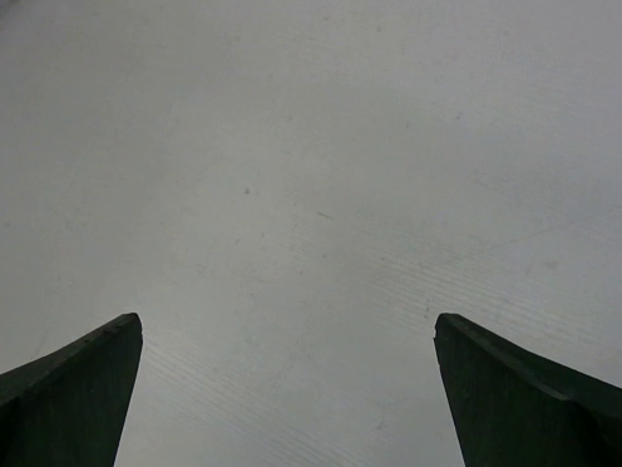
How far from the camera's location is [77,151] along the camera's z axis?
413 mm

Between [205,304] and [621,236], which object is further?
[205,304]

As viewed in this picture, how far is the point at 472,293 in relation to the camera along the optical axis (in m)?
0.32

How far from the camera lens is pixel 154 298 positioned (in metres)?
0.37

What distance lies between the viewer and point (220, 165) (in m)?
0.38

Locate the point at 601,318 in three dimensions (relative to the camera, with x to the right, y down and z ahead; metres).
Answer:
(0.173, 0.051, 0.297)

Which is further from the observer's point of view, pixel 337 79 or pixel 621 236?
pixel 337 79

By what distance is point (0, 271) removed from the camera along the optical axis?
1.329ft

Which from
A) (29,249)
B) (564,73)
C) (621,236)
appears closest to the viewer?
(621,236)

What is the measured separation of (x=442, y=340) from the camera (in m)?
0.14

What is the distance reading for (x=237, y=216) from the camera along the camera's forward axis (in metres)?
0.36

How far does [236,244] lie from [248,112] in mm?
104

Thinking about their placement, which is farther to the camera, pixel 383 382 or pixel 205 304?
pixel 205 304

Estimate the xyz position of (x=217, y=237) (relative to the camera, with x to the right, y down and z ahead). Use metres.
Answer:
(-0.070, 0.003, 0.365)

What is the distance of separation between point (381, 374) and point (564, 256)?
0.14 metres

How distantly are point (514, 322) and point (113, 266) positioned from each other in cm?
29.2

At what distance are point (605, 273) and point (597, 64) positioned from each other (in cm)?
13.7

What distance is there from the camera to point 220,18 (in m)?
0.41

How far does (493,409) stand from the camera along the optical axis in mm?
108

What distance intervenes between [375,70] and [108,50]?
236mm

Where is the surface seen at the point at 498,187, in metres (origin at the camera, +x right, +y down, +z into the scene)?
(0.122, -0.030, 0.328)

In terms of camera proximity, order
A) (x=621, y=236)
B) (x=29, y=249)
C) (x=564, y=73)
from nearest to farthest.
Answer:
(x=621, y=236), (x=564, y=73), (x=29, y=249)

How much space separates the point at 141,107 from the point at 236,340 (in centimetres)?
21.0
